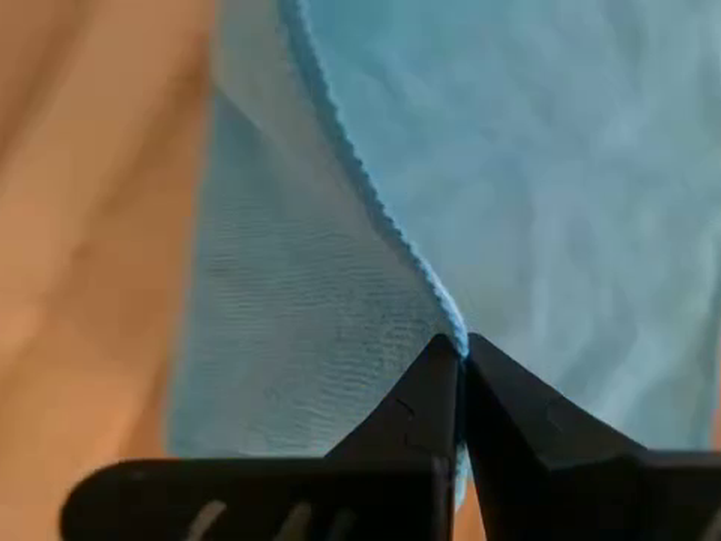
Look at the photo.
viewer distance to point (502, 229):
21.9 centimetres
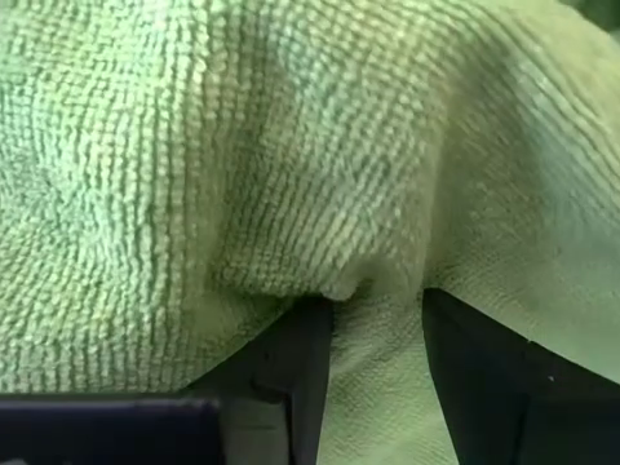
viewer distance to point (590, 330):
10.7 centimetres
